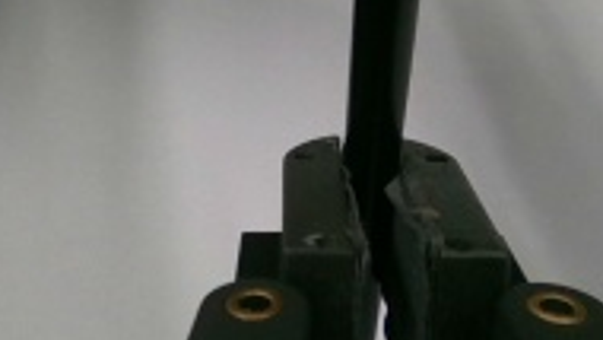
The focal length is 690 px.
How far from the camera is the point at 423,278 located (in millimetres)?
78

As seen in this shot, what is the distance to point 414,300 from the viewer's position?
0.269 ft

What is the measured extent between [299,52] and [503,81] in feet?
0.22

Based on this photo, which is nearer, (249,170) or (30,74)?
(249,170)

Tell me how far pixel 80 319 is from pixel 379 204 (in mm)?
118

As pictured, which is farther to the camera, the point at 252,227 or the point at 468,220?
the point at 252,227

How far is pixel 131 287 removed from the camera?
190 mm

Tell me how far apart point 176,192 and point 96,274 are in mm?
33

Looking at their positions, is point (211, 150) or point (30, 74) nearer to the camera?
point (211, 150)

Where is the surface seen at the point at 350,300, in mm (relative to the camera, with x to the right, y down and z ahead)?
(6, 15, 78)

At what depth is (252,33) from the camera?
0.788 ft

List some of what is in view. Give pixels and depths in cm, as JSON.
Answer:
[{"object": "dark strip", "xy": [391, 1], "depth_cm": 8.0}]

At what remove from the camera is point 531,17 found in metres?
0.23

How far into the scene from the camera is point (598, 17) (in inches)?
9.08

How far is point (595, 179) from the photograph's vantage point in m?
0.20

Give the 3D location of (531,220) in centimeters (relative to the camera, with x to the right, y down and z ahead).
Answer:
(6.3, 1.4, 19.1)

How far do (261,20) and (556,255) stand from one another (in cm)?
12.6

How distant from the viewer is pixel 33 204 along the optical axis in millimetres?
208
